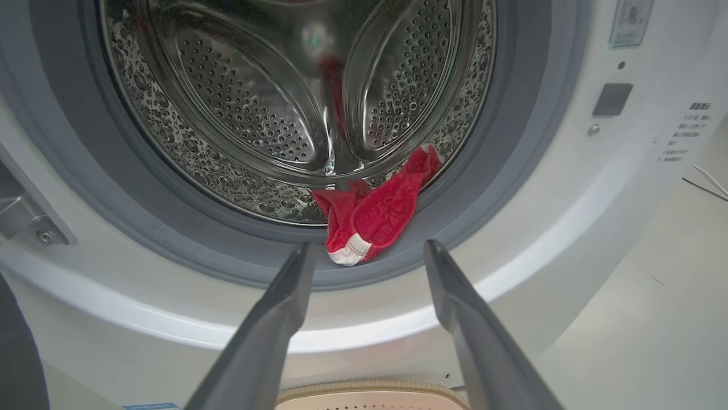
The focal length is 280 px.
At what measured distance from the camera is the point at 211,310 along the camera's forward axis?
10.01 inches

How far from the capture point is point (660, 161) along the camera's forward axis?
0.20 meters

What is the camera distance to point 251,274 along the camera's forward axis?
0.811 ft

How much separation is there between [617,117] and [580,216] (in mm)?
87

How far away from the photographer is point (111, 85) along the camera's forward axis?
190 millimetres

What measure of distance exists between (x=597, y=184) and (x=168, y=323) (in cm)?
38.0

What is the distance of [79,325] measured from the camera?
23.2cm

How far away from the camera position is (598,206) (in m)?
0.23

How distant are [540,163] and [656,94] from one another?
0.08 m

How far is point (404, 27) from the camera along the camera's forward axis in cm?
42.7

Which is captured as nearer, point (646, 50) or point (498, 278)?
point (646, 50)

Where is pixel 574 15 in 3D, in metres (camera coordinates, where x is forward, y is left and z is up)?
(0.144, -0.115, 0.111)

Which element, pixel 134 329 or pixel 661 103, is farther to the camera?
pixel 134 329

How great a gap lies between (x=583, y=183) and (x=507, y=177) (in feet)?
0.19

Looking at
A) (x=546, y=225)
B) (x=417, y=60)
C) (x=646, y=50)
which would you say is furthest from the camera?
(x=417, y=60)

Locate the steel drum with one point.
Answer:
(244,85)

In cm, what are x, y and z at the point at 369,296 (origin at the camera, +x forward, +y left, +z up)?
(27.1, -0.6, -7.6)

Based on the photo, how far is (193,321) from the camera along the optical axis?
0.25 m
